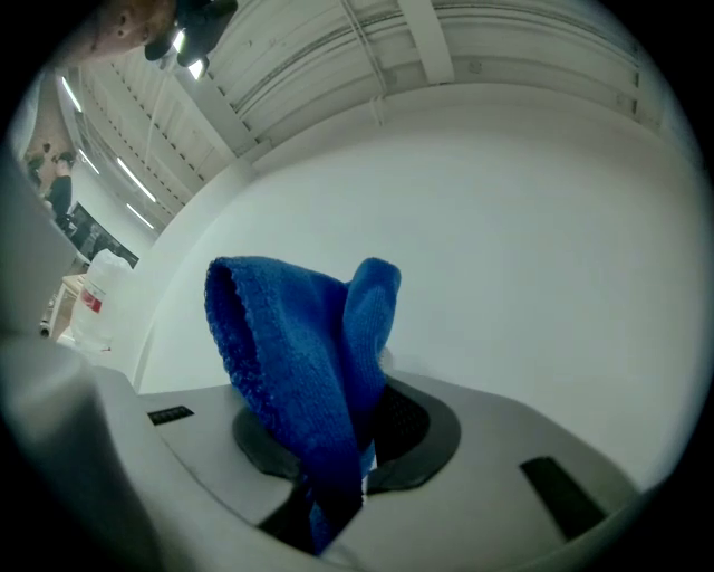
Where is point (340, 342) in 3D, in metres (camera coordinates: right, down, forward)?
(-0.009, 0.029, 0.081)

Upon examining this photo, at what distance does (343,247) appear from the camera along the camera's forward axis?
0.793ft

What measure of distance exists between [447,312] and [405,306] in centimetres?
3.7

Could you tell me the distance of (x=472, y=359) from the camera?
0.336ft

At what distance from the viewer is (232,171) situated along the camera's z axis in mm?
1308

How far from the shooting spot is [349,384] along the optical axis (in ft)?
0.243

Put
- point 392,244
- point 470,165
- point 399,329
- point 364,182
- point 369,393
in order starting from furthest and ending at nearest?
point 364,182 > point 470,165 > point 392,244 > point 399,329 > point 369,393

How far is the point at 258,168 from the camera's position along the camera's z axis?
1424 mm

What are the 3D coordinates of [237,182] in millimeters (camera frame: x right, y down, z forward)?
(-1232, -1030, 1347)

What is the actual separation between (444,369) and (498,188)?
0.252 metres

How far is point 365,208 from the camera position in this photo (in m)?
0.279

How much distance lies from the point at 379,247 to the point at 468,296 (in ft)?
0.389

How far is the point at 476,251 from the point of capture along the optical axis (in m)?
0.147

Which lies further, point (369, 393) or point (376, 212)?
point (376, 212)

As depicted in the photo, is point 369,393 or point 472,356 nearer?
point 369,393

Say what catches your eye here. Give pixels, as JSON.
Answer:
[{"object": "cloth", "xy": [292, 362]}]

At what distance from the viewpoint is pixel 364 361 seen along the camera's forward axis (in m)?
0.076

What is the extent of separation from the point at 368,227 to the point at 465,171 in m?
0.204
